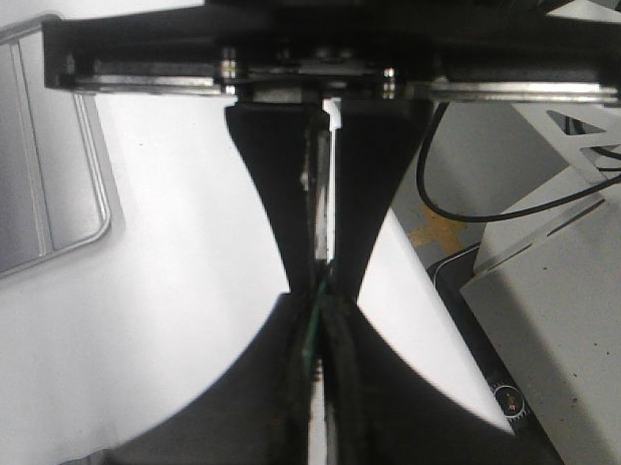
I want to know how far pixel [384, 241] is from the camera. 328 millimetres
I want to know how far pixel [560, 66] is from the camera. 118 millimetres
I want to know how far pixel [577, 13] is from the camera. 335 millimetres
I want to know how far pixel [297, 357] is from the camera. 87 millimetres
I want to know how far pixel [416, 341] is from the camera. 301 millimetres
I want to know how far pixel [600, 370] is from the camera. 611 millimetres
